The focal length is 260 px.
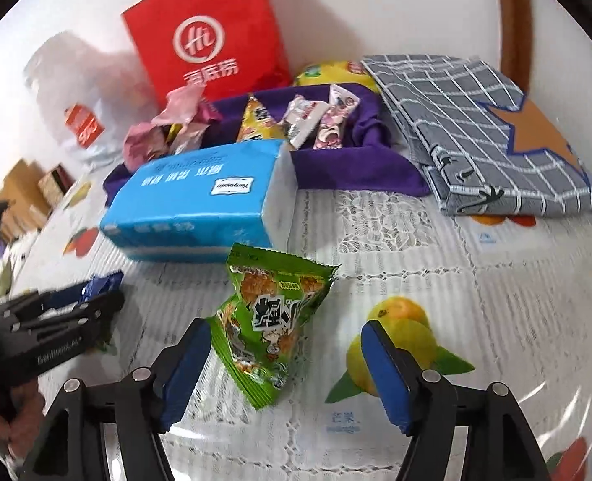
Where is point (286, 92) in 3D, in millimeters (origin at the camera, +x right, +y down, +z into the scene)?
(-12, -222, 345)

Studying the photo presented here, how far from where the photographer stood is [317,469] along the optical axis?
92 millimetres

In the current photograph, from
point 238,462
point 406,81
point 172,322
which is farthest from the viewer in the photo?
point 406,81

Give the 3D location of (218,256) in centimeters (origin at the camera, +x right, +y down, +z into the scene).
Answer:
(-5.6, 1.1, 18.2)

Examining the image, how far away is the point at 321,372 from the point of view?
12.9 cm

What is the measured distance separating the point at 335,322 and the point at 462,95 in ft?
1.191

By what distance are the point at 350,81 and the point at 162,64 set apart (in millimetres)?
305

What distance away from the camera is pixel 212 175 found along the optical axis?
16.7cm

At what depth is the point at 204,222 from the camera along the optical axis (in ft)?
0.494

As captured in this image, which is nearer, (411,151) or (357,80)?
(411,151)

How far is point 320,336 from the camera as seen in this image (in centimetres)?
14.5

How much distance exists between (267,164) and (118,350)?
7.09 inches

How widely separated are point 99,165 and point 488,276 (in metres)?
0.639

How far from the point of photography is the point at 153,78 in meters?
0.333

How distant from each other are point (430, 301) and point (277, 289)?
10.0cm

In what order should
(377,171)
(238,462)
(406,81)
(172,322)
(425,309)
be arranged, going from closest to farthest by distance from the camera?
(238,462) → (425,309) → (172,322) → (377,171) → (406,81)

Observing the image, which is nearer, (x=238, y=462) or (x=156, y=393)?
(x=156, y=393)

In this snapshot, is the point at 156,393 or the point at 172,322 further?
the point at 172,322

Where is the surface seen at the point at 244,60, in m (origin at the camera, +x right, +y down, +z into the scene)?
(-0.074, -0.272, 0.315)

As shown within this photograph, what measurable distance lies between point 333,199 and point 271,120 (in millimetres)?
114

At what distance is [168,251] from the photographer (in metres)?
0.187

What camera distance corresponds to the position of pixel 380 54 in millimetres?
379

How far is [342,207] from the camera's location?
21.0 centimetres
